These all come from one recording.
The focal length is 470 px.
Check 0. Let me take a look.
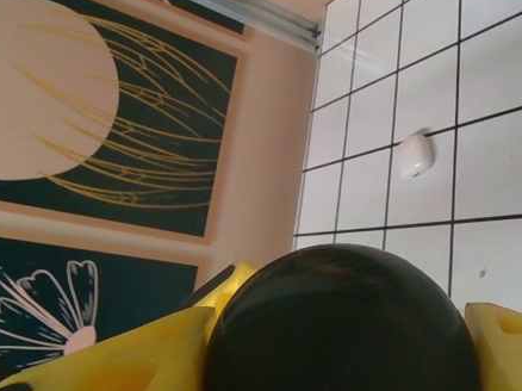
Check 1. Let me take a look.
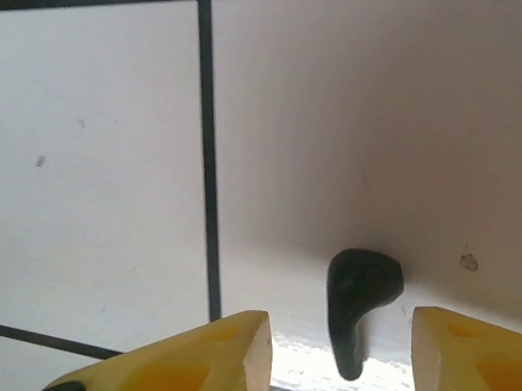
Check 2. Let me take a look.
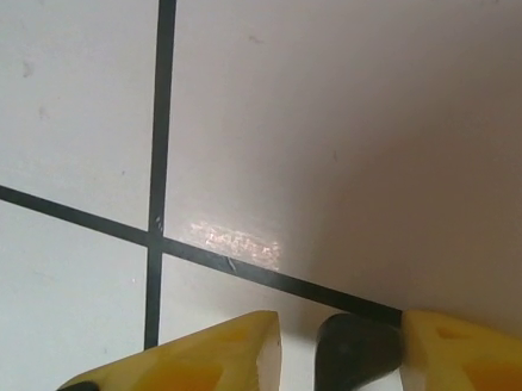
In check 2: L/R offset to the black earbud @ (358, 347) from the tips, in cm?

Right 0.3 centimetres

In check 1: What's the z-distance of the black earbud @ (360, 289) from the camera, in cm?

Around 10.0 centimetres

